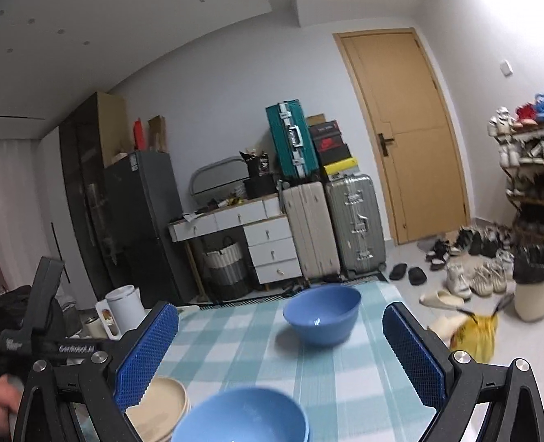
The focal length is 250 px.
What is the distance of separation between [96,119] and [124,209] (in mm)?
1056

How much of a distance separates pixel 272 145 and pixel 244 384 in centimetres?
204.3

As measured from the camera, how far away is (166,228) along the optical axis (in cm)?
207.4

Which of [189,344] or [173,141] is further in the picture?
[173,141]

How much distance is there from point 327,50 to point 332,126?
904mm

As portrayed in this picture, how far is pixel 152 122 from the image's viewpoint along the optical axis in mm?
2275

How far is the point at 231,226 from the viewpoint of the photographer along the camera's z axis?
1874 millimetres

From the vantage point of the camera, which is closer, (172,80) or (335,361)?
(335,361)

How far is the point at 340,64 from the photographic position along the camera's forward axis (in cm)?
195.1

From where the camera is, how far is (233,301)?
75.61 inches

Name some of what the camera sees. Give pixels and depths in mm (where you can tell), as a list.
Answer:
- single blue bowl [324,313]: 544 mm
- bin [533,282]

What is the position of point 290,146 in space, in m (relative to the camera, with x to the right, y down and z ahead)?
(0.127, -0.534, 1.746)

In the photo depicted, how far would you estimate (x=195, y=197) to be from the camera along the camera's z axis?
7.656 ft

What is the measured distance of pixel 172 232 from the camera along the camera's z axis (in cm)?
198.5

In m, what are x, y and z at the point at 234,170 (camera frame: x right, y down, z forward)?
(-0.335, -0.456, 2.212)

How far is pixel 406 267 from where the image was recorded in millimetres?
1607

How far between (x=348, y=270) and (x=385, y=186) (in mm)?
875
